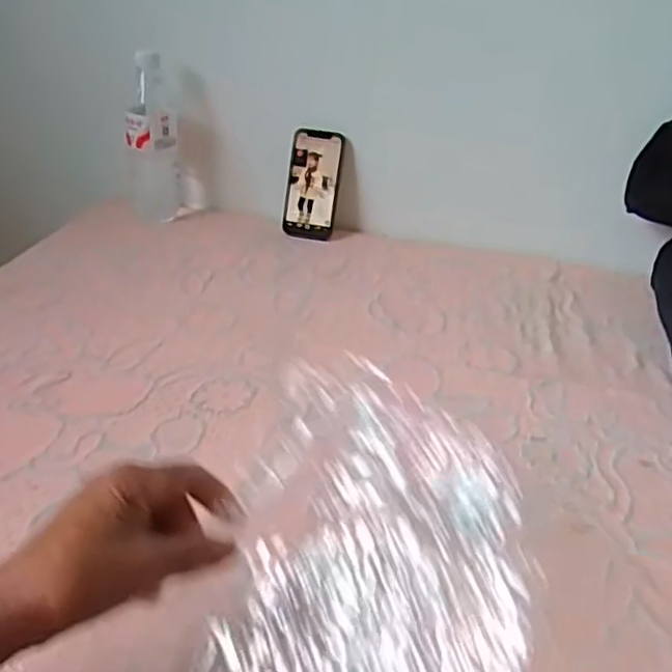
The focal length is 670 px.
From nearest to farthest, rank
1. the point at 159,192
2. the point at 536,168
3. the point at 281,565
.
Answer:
the point at 281,565
the point at 159,192
the point at 536,168

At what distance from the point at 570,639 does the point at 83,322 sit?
539 mm

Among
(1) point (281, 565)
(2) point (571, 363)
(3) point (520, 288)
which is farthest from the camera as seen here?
(3) point (520, 288)

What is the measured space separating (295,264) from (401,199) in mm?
330

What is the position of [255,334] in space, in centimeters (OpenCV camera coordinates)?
(-8.5, -0.2, 70.5)

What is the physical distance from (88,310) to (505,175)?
692 mm

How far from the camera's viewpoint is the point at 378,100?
3.510 feet

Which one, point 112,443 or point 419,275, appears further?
point 419,275

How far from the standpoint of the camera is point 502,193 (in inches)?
42.73

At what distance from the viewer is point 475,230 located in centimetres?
110.9

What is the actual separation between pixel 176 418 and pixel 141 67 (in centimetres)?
50.1

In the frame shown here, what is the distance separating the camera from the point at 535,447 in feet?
1.92

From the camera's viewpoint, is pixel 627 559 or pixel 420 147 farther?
pixel 420 147

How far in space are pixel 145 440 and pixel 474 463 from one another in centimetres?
31.0

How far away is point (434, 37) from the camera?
1.04 m

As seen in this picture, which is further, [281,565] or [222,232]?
[222,232]

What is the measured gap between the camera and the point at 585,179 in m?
1.04

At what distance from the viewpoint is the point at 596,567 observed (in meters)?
0.48

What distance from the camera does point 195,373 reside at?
25.15 inches

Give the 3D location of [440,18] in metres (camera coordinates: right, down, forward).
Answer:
(0.160, -0.489, 1.024)

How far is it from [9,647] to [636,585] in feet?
1.30

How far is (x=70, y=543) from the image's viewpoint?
0.987 ft

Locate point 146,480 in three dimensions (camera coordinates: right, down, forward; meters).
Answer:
(-0.096, 0.073, 0.337)
